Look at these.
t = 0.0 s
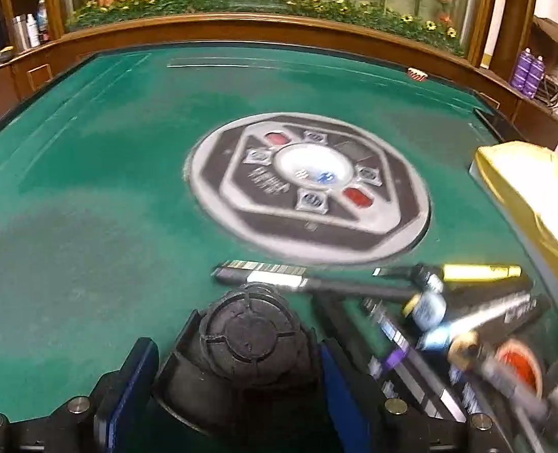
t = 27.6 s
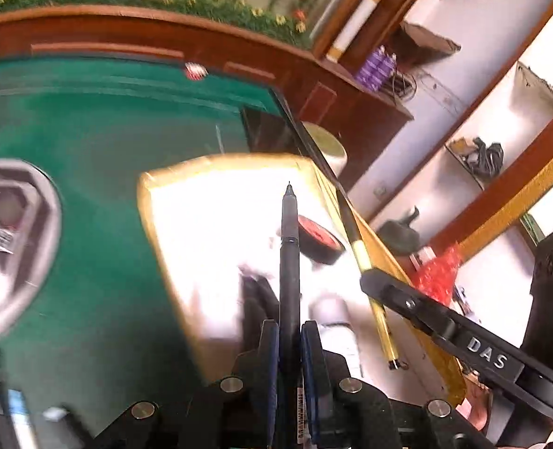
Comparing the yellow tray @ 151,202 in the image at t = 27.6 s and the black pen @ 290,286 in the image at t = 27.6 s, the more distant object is the yellow tray.
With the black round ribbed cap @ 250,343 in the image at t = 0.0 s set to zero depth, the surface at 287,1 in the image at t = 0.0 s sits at 0.896 metres.
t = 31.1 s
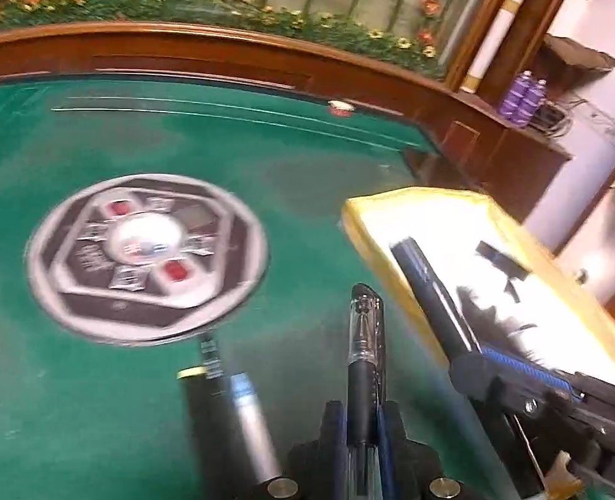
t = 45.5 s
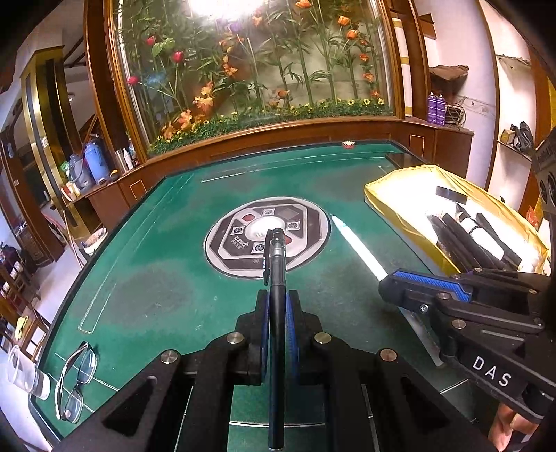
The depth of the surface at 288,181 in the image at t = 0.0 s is 0.226 metres.
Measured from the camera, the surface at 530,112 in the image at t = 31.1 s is 1.243 metres away.
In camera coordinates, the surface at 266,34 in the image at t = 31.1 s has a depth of 1.144 metres.
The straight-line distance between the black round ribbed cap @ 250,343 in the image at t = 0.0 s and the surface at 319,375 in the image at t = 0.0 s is 0.027 metres.
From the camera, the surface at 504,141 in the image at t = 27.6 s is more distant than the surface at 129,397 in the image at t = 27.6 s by 0.743 metres.
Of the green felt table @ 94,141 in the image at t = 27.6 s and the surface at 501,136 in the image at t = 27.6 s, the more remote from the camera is the surface at 501,136 in the image at t = 27.6 s.
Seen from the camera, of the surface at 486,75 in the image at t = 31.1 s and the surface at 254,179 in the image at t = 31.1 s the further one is the surface at 486,75 in the image at t = 31.1 s.
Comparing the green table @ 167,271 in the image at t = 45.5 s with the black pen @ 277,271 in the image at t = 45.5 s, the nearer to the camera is the black pen.
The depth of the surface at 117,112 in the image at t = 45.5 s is 1.041 metres.
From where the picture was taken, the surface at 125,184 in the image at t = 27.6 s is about 0.250 metres away.
